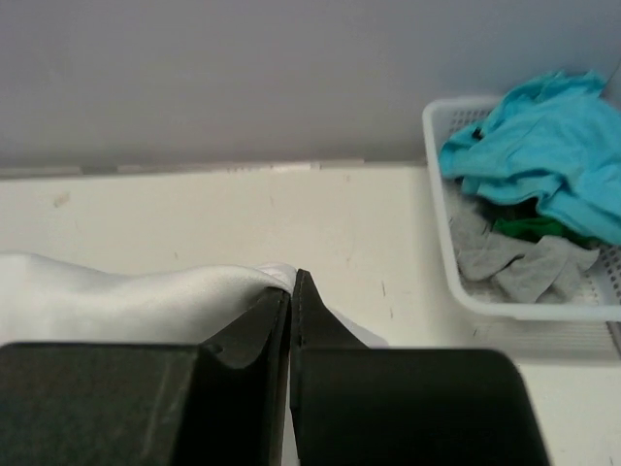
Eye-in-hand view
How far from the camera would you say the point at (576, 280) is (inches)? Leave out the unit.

17.0

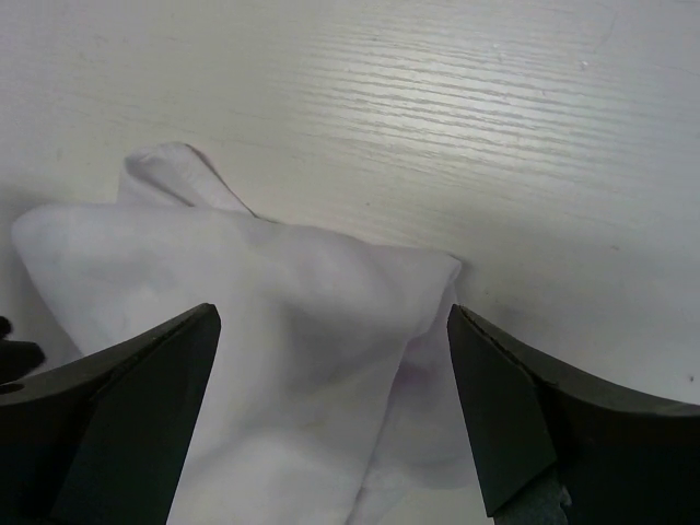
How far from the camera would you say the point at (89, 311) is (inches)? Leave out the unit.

10.3

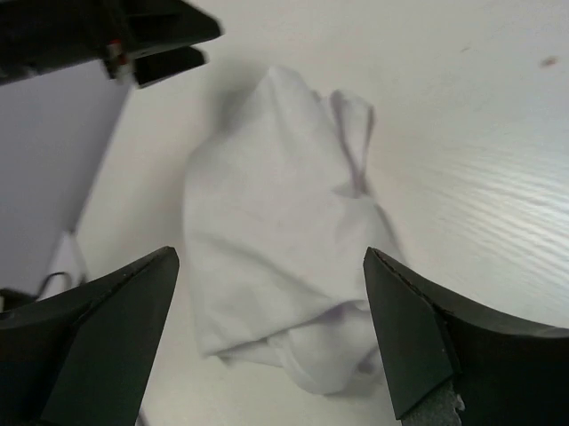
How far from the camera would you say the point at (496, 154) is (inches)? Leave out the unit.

8.5

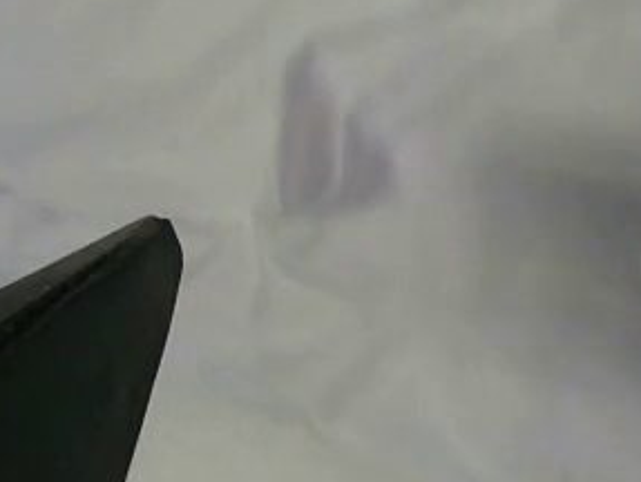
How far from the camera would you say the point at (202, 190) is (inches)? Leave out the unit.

13.4

